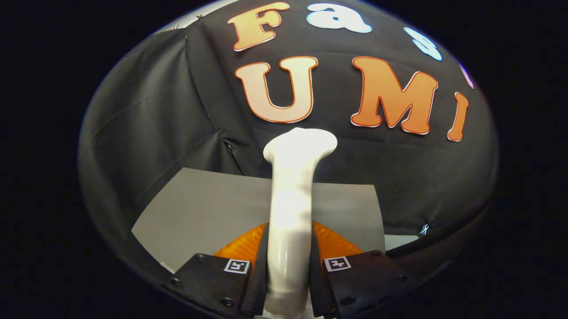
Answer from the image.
Let me know whether the white garment steamer at (290, 195) is farther from the camera than 50 mm. Reply YES or NO.
Answer:
YES
Give me the direct distance from the white garment steamer at (290, 195) to the point at (390, 99).
Answer:
495 mm
I want to know how far the point at (238, 202) is from the camera.
Answer:
253 mm
